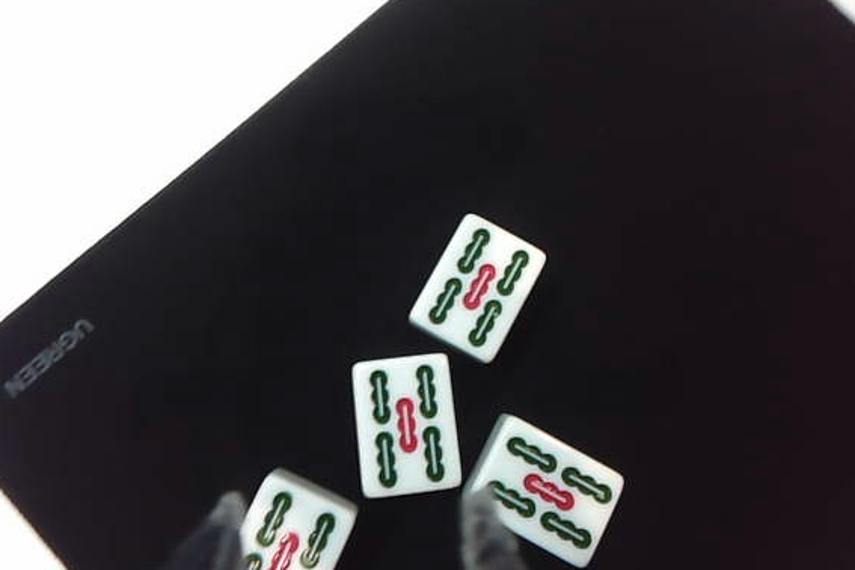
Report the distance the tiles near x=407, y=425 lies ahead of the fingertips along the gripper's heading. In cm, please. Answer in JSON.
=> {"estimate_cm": 11.2}
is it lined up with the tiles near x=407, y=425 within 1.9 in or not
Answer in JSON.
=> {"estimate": false}
